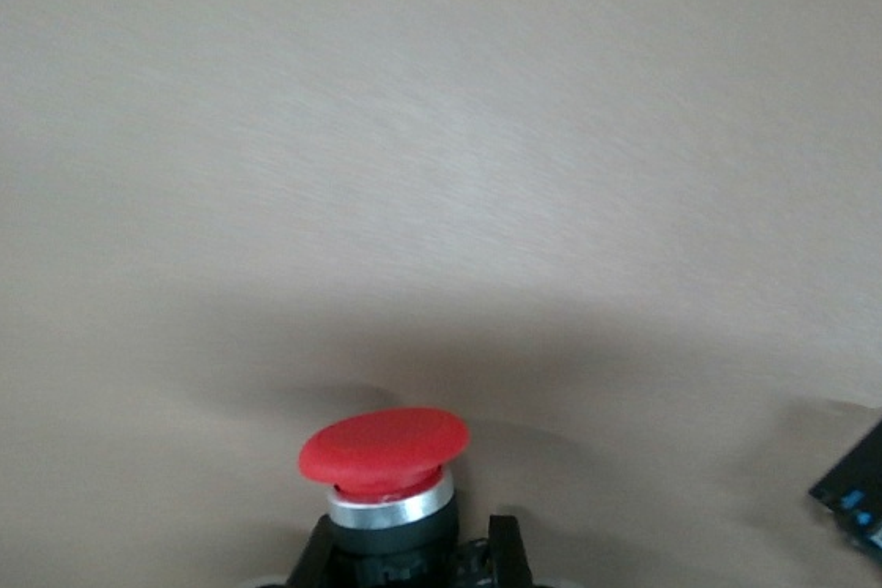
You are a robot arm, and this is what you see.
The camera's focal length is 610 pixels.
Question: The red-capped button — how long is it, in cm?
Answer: It's about 3.7 centimetres long.

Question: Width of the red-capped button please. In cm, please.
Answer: About 2.0 centimetres across.

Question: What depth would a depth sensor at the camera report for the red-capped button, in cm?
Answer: Looks like 13.1 centimetres.

